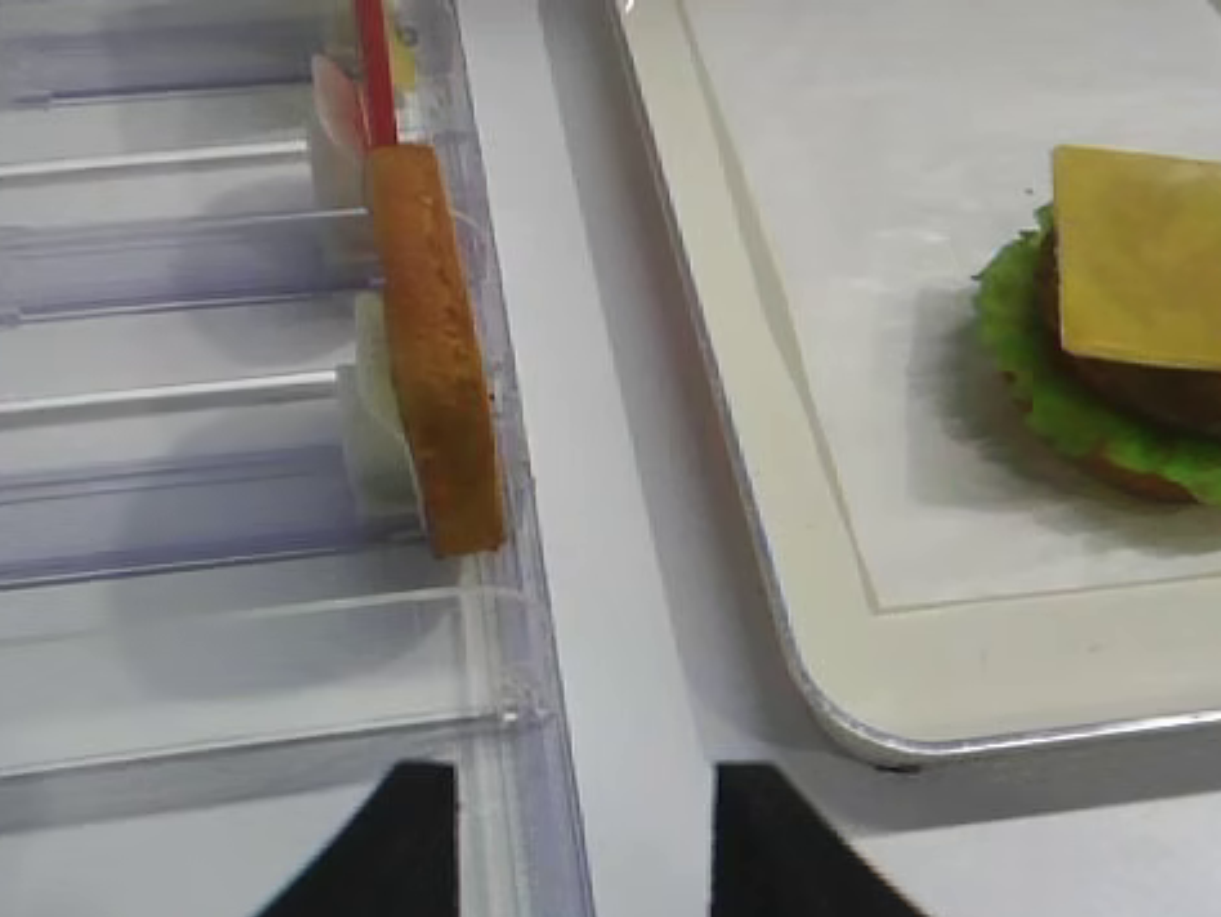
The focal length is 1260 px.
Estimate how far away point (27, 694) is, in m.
0.320
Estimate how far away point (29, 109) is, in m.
0.453
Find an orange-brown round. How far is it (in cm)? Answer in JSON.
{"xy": [431, 349], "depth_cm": 26.4}
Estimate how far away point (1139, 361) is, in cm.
32.0
